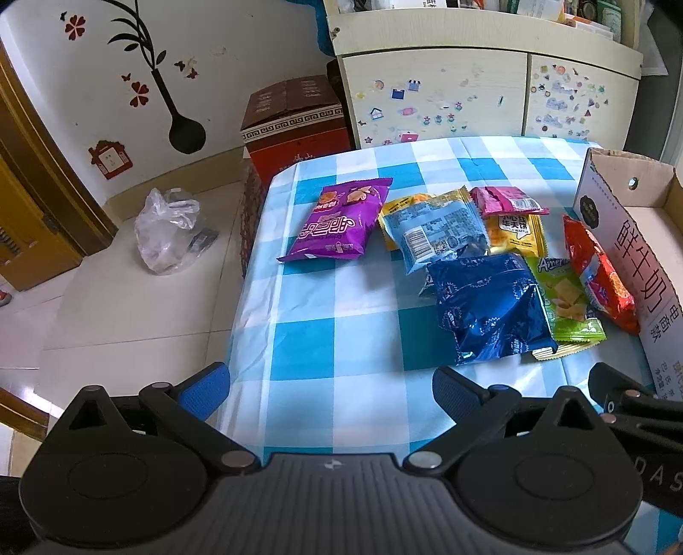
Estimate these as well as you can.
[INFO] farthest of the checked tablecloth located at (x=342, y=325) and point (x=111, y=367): point (x=111, y=367)
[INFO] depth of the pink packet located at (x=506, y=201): 26 cm
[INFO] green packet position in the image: (x=564, y=299)
